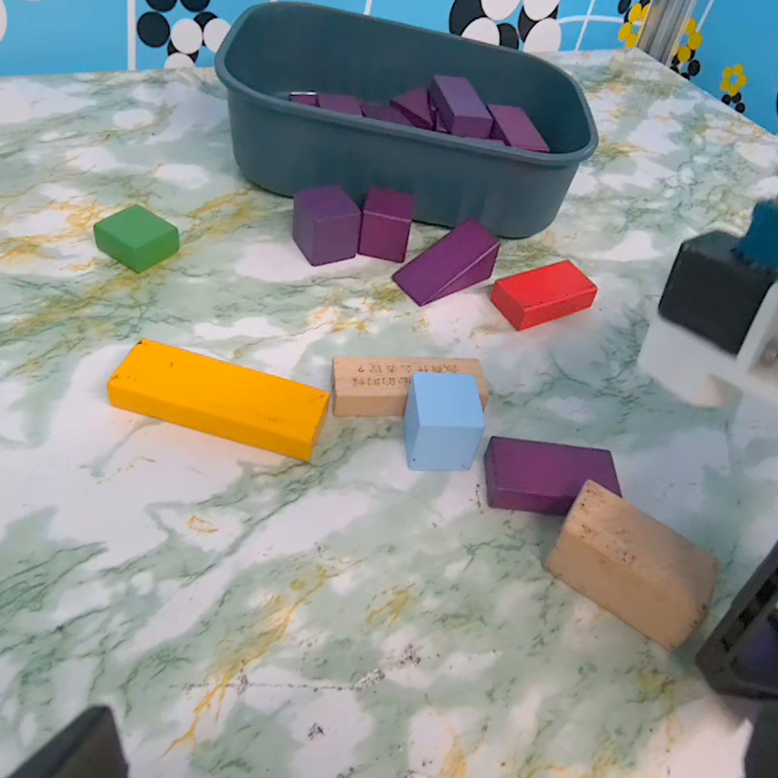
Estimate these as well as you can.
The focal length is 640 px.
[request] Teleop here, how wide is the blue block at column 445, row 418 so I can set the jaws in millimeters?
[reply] Roughly 38 mm.
